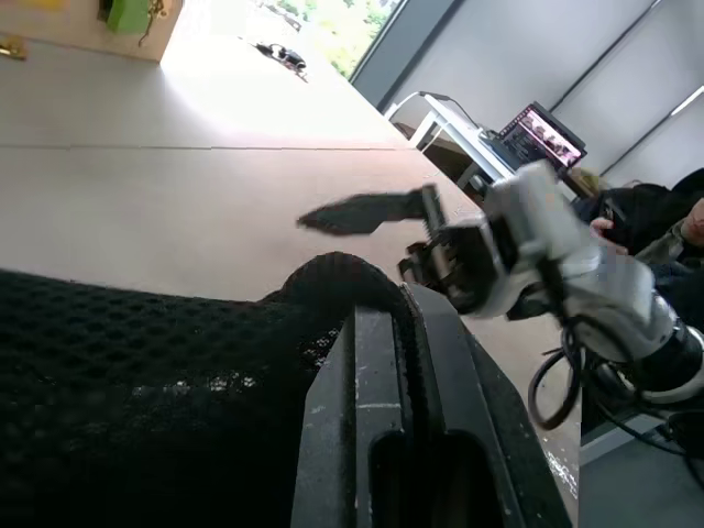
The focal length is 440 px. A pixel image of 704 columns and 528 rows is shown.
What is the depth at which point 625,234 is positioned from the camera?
0.93m

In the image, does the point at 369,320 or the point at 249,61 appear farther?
the point at 249,61

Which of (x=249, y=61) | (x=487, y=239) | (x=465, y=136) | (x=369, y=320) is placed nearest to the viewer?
(x=369, y=320)

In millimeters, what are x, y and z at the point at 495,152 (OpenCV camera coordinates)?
(437, -358, 1338)

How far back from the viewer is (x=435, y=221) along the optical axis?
27.5 cm

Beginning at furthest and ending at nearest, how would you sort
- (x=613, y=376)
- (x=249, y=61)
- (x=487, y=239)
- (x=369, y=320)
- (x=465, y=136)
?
1. (x=465, y=136)
2. (x=249, y=61)
3. (x=613, y=376)
4. (x=487, y=239)
5. (x=369, y=320)

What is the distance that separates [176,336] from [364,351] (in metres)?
0.05

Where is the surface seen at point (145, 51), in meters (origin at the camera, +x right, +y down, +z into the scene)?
(-0.168, -0.177, 0.349)

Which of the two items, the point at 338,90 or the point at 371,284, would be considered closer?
the point at 371,284

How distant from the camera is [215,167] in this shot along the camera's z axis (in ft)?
1.02

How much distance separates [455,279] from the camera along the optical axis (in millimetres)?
254

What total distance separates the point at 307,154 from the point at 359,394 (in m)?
0.39

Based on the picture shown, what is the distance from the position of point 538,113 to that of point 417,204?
1332 mm

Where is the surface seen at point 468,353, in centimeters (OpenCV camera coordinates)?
(1.9, 1.4, 7.2)

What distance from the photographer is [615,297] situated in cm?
25.9

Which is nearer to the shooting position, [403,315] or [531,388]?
[403,315]

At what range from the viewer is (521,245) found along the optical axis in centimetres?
23.1

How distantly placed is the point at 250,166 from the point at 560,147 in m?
1.35

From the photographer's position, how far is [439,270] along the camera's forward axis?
25.9cm

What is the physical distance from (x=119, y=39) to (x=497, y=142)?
131.7 cm

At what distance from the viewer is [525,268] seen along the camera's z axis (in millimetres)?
240

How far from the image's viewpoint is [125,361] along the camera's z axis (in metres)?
0.10

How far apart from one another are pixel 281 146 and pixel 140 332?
1.065 feet
